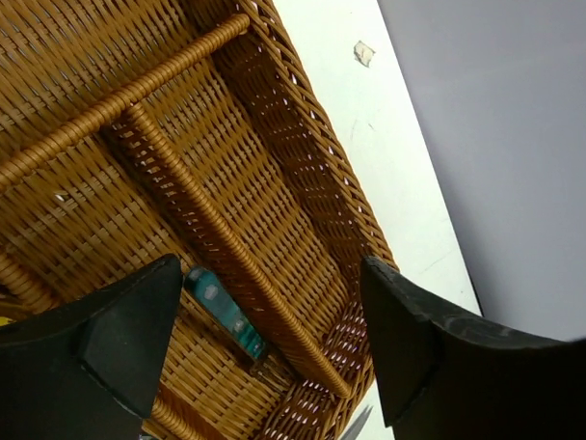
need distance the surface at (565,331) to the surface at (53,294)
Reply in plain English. The real-world distance between the surface at (565,331) and the surface at (53,294) is approximately 652 millimetres.
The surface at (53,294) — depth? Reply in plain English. The surface at (53,294) has a depth from the camera of 159 millimetres.
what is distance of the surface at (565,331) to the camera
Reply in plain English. In camera coordinates, the surface at (565,331) has a depth of 556 millimetres.
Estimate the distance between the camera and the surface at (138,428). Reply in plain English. Looking through the camera, the surface at (138,428) is about 106 millimetres away.
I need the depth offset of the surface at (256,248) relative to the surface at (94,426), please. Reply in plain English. Seen from the camera, the surface at (256,248) lies further off than the surface at (94,426) by about 207 millimetres.
